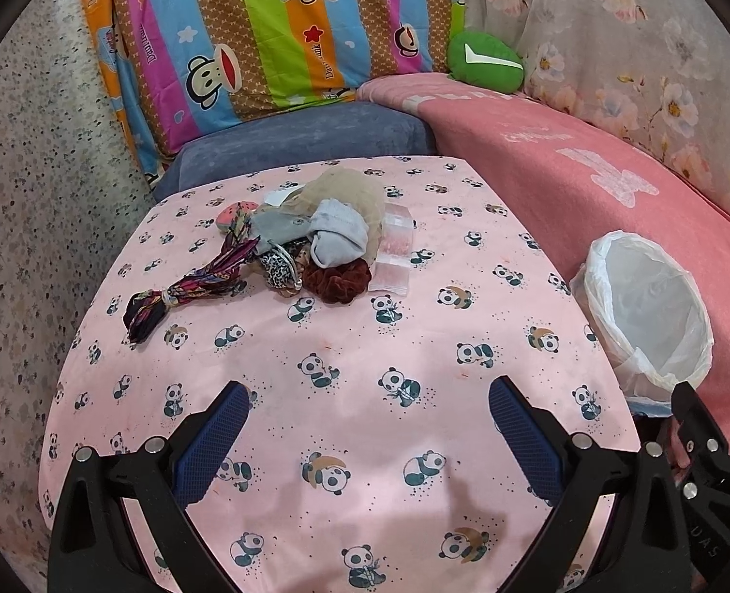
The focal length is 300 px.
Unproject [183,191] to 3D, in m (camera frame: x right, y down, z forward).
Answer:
(-0.430, -0.248, 0.579)

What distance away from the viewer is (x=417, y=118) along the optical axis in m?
0.77

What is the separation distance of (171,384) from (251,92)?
954 mm

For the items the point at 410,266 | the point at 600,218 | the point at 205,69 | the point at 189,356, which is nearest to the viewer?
the point at 189,356

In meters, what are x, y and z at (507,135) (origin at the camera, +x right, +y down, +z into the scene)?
(0.316, -0.356, 0.536)

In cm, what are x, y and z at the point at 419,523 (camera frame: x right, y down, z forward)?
(3.8, 15.9, 16.2)

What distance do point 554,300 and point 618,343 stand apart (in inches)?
3.60

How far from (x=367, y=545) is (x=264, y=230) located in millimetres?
302

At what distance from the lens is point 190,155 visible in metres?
0.70

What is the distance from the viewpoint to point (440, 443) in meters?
0.20

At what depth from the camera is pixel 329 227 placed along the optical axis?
0.28 metres

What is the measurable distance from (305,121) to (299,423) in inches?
35.37

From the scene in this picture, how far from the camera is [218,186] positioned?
1.708 ft

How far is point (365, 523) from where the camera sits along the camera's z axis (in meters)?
0.17

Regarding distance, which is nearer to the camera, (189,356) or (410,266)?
(189,356)

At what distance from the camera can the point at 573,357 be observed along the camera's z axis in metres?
0.24

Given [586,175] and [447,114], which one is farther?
[447,114]

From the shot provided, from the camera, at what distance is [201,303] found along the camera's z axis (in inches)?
12.22

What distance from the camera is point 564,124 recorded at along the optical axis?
664 mm

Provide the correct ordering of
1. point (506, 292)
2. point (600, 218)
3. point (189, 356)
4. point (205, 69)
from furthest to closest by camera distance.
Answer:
point (205, 69) → point (600, 218) → point (506, 292) → point (189, 356)

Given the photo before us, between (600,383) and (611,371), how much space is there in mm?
25

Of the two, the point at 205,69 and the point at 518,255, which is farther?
the point at 205,69

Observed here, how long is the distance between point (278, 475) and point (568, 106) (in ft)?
4.70
